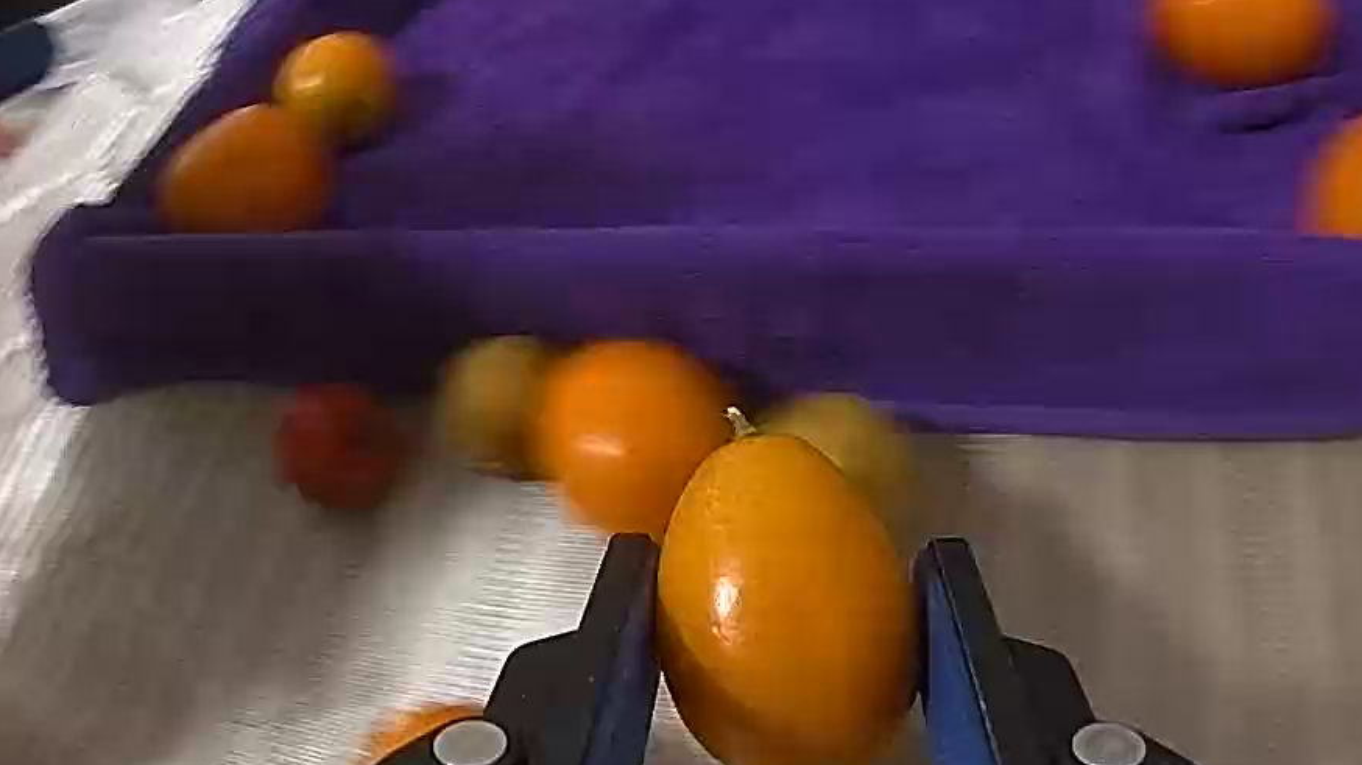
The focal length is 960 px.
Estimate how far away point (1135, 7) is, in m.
0.222
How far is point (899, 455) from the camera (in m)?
0.143
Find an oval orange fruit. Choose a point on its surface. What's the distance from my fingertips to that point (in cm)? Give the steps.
Where the fingertips would meet: at (796, 585), depth ~ 12.9 cm
Oval orange fruit: at (783, 586), depth ~ 9.9 cm
Forward = object depth - fingertip depth = 9.9 - 12.9 = -3.0 cm
Right of the fingertips ~ -0.2 cm
Down from the fingertips ~ -0.8 cm
Distance = sqrt(forward**2 + right**2 + down**2) = sqrt((-3.0)**2 + (-0.2)**2 + (-0.8)**2) = 3.1 cm
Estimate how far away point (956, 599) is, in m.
0.100
